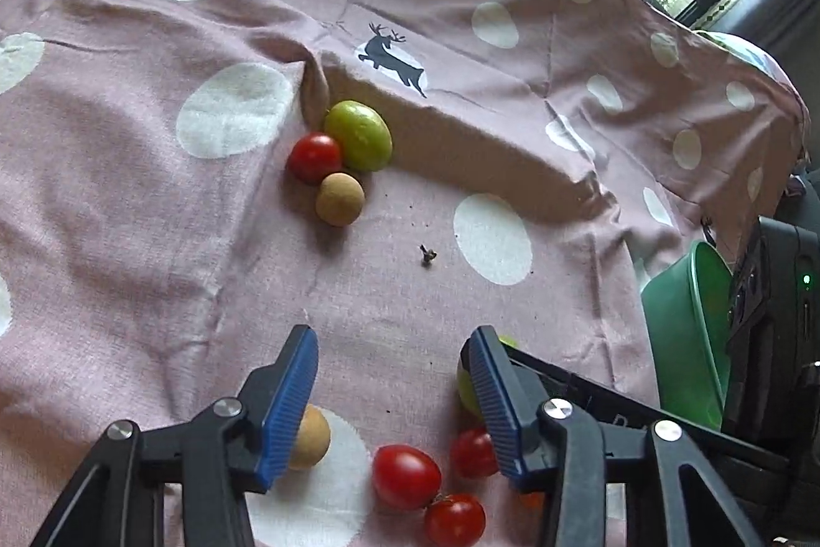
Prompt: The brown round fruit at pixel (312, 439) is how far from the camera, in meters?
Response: 0.126m

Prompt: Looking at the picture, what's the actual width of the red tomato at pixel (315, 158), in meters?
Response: 0.030m

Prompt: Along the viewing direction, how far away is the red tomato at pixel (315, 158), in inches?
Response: 7.6in

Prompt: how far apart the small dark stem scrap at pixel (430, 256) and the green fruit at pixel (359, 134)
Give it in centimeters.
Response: 7.9cm

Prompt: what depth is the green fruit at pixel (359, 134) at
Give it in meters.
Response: 0.207m

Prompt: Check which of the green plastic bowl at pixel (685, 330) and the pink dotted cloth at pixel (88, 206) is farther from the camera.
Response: The green plastic bowl

